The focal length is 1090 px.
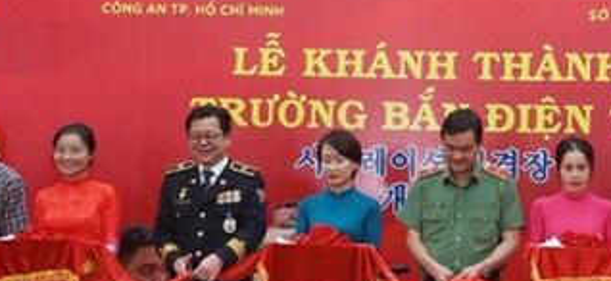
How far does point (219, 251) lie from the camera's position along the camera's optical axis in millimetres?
4464

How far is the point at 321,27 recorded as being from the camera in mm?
5581

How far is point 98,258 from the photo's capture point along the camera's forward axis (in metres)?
4.30

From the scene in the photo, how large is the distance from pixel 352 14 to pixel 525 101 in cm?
98

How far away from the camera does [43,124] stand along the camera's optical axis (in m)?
5.83

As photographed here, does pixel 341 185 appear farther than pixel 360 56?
No

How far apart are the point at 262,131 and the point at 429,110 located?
0.86 meters

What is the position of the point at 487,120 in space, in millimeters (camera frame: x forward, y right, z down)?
(5425, 911, -102)

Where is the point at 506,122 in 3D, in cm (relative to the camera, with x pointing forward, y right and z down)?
(540, 100, -9)

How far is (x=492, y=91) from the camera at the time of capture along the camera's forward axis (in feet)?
17.7

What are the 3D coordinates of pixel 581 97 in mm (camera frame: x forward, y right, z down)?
(5332, 1370, -216)

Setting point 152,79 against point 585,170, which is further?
point 152,79

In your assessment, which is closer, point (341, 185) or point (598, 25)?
point (341, 185)

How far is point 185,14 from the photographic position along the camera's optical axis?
5704 mm

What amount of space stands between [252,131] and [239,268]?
137 centimetres

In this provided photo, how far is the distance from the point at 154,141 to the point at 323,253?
1.92m

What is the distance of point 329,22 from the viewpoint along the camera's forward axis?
220 inches

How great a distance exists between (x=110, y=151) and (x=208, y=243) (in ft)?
4.46

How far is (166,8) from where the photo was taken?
5722 mm

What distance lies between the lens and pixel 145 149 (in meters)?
5.73

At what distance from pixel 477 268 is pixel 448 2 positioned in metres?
1.59
